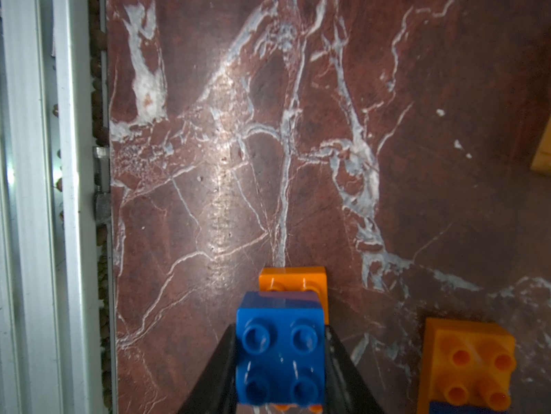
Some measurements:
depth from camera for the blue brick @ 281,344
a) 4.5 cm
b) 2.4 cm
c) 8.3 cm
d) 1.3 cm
c)
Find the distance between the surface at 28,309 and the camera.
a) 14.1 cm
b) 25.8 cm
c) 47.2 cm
a)
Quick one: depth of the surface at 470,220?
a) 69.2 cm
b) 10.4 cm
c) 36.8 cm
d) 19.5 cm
b)
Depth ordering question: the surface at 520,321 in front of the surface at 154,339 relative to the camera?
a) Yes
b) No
a)
